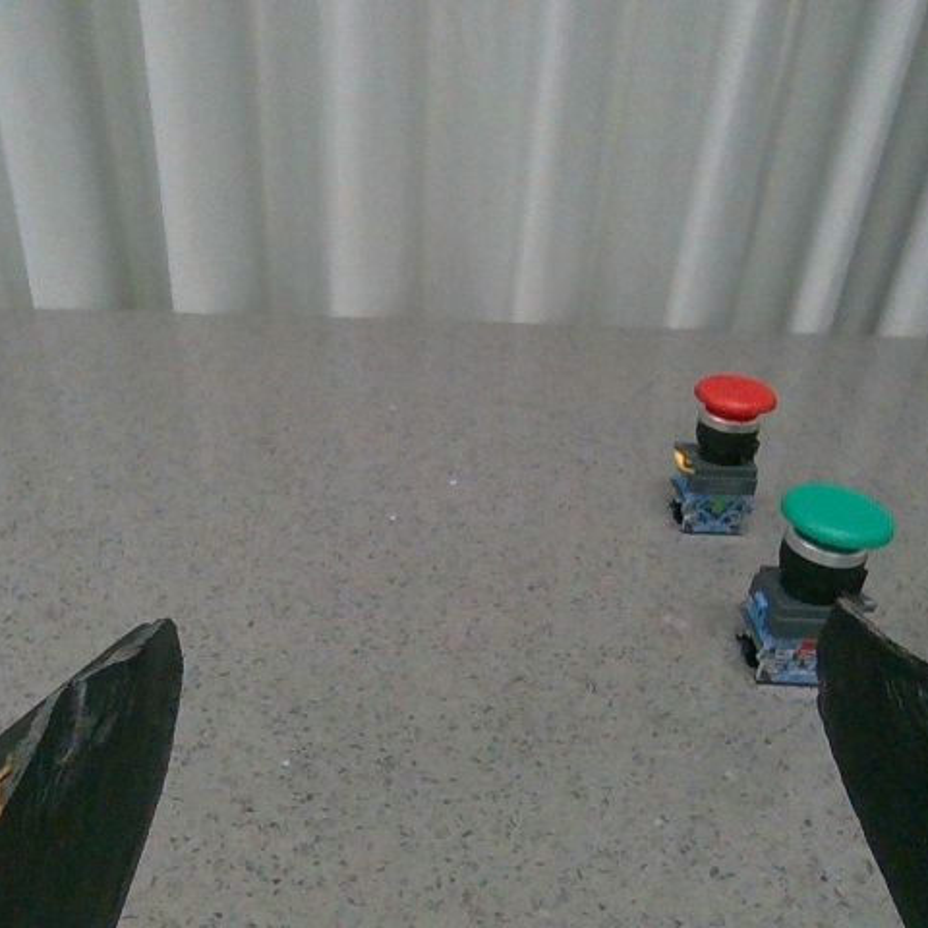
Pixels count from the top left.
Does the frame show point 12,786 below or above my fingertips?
below
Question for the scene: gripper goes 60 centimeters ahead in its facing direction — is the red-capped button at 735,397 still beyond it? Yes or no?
no
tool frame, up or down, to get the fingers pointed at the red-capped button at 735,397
down
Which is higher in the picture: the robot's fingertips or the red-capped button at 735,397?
the red-capped button at 735,397
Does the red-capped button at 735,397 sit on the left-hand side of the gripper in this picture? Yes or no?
no
